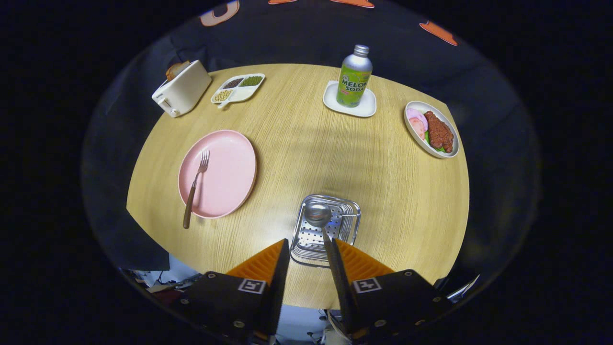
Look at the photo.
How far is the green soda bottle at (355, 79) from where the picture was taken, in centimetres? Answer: 24.1 centimetres.
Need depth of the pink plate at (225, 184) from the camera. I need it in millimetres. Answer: 284 millimetres.
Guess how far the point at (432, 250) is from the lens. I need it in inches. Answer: 9.1 inches.
